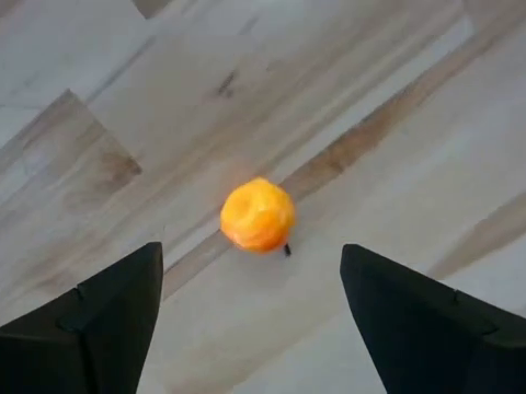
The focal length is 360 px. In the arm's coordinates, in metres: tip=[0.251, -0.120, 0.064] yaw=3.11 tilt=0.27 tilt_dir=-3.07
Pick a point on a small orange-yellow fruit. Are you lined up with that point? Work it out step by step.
Small orange-yellow fruit: pixel (258, 207)
Going straight down, the gripper lands at: (206, 201)
Error right in the image: about 0.015 m
Error up in the image: about 0.004 m
Image right, in the arm's axes = (cos(yaw), sin(yaw)) = (cos(3.11), sin(3.11)) = (-1.000, 0.032)
Image up, in the arm's axes = (-sin(yaw), cos(yaw)) = (-0.032, -1.000)
Move = error right * image right + error up * image up = 0.015 * (-1.000, 0.032) + 0.004 * (-0.032, -1.000) = (-0.015, -0.004) m
Target = tip + move = (0.251, -0.120) + (-0.015, -0.004) = (0.236, -0.124) m
Distance to move = sqrt((-0.015)^2 + (-0.004)^2) = 0.016 m
Lined up (within 0.02 m)? 0.016 < 0.02, so yes
